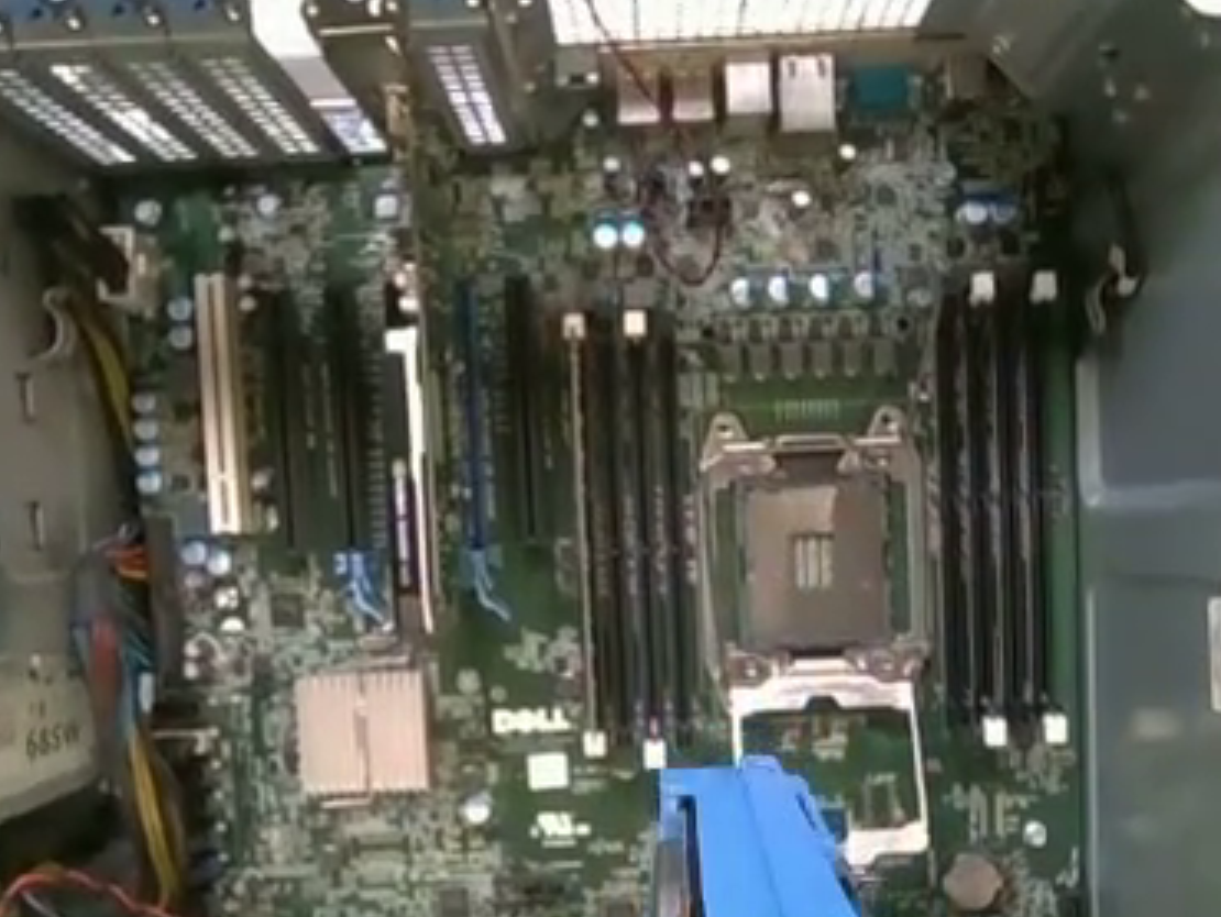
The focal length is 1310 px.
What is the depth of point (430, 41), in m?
0.35
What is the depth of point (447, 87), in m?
0.38
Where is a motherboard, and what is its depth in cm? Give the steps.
Pixel: (602, 456)
Opposite edges: (154, 548), (1070, 509)
Size in the image = √((1070 − 154)² + (548 − 509)²) = 917 px
True size ≈ 31.5 cm
Depth = focal length × true size ÷ size in the image = 1310 × 31.5 ÷ 917 = 45.0 cm
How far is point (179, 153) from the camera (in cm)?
42.2
